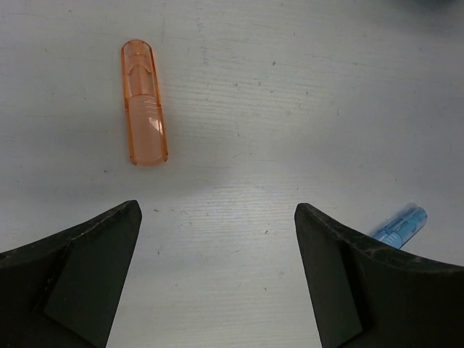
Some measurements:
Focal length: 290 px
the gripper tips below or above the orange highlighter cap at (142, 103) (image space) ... below
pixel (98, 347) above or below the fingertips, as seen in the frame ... below
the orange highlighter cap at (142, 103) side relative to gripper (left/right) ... left
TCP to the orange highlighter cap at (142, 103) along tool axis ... 7.9 cm
